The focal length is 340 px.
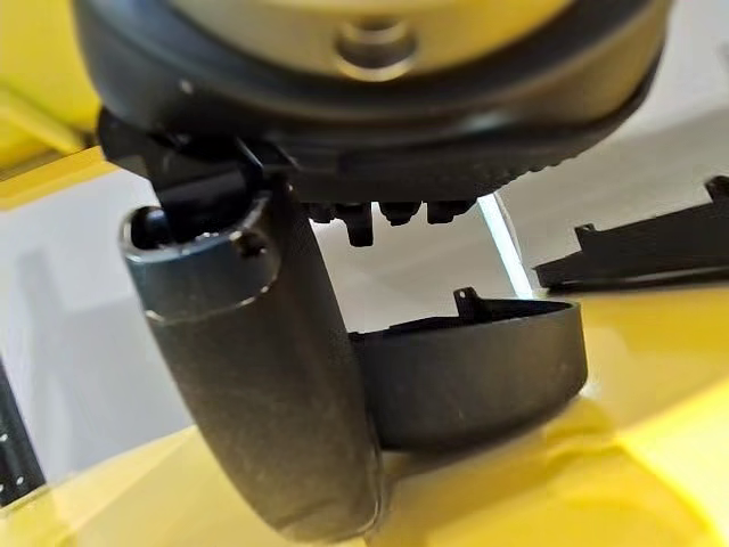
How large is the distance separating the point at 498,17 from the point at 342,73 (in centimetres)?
2.2

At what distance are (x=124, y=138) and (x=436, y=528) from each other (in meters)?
0.116

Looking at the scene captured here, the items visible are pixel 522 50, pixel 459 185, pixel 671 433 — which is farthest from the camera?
pixel 671 433

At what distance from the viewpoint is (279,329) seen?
61 mm

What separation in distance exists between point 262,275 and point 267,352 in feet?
0.046

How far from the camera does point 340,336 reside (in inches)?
2.86

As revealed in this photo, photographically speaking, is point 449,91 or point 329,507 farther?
point 329,507

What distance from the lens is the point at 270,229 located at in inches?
2.27

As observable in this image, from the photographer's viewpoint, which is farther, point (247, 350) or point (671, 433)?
point (671, 433)

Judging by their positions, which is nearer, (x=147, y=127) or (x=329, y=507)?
(x=147, y=127)

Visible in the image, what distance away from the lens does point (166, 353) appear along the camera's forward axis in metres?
0.061

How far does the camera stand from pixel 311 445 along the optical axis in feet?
0.231

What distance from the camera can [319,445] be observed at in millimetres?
71

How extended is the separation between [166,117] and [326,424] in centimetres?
6.1

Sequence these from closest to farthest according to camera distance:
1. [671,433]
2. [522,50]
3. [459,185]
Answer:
[522,50]
[459,185]
[671,433]

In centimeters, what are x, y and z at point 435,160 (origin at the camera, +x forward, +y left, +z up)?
(6.1, -1.3, 2.2)

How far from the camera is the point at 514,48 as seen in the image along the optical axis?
1.89 inches

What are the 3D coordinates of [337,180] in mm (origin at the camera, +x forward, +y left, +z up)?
(67, 5, 20)

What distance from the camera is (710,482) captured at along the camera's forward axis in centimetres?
8.0

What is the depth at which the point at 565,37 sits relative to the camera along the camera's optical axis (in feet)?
0.148

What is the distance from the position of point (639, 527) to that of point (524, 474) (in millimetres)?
29

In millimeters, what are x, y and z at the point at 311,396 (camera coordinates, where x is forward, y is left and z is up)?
(67, 10, -22)

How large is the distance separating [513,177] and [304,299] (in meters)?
0.050
